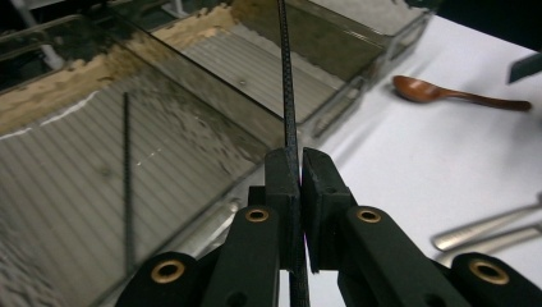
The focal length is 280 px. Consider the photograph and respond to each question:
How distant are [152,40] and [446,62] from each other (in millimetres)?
396

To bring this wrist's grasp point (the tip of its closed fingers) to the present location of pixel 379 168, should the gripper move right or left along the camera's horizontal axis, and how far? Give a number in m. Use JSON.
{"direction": "right", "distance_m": 0.100}

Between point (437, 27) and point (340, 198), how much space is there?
1.687 feet

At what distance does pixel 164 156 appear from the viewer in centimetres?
27.0

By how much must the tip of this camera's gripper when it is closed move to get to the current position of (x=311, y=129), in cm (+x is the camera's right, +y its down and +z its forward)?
(2.4, -2.8, 12.1)

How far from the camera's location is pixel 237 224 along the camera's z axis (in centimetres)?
6.7

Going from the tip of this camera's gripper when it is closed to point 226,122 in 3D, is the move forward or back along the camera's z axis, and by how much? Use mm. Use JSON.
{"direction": "forward", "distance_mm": 94}

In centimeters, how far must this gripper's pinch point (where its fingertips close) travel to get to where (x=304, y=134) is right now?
11.8

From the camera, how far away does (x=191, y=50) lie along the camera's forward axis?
1.259 ft

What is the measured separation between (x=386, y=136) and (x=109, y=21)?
324 millimetres

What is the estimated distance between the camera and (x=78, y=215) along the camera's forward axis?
0.230 meters

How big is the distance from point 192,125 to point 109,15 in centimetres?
16.1

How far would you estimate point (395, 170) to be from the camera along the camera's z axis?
0.920 ft

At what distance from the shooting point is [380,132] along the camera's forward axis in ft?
1.018

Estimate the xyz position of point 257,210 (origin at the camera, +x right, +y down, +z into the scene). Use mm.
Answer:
(-4, 15, 72)

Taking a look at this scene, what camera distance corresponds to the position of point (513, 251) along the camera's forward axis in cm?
23.6

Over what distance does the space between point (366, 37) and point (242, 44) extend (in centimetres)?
17.8

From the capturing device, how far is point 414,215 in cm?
25.2

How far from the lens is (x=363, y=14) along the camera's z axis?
44.0 cm

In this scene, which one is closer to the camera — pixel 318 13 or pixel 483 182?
pixel 483 182

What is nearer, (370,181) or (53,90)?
(370,181)

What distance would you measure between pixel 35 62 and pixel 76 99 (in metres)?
0.049

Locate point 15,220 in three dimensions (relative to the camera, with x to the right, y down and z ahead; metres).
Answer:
(-0.207, 0.054, 0.224)

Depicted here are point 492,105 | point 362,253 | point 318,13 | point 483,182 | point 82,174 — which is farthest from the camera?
point 492,105

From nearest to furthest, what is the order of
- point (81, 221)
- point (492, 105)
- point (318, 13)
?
point (81, 221)
point (318, 13)
point (492, 105)

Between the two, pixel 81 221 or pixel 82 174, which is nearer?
pixel 81 221

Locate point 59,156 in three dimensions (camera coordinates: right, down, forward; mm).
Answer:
(-202, 3, 262)
